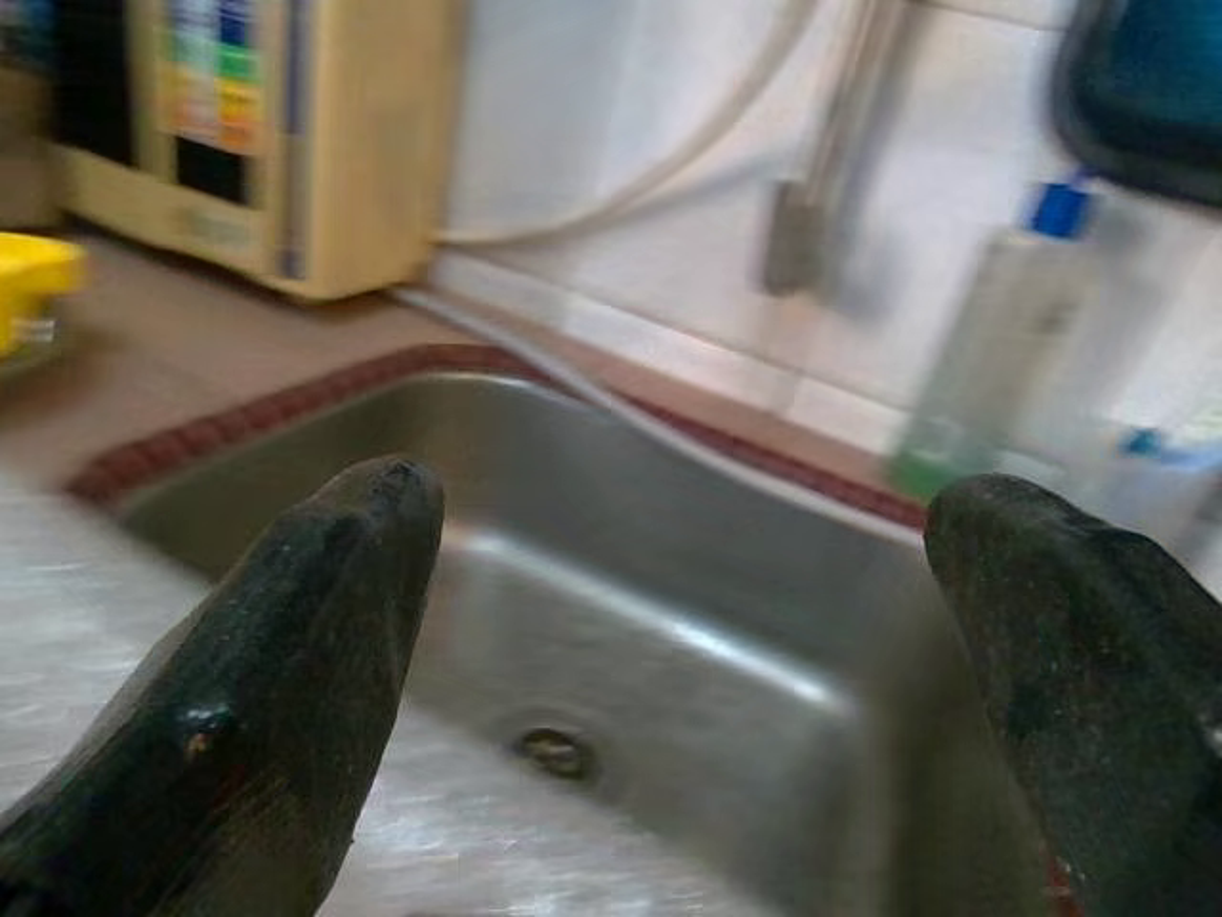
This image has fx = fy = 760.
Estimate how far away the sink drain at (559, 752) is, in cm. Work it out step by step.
Real size ≈ 4.7 cm
Edges: (528, 732), (593, 774)
Size in pixels = √((593 − 528)² + (774 − 732)²) = 77 px
Distance from the camera = focal length × real size / size in pixels = 760 × 4.7 / 77 = 46.4 cm
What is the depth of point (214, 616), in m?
0.063
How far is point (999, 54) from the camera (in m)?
0.436
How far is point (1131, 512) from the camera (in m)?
0.412
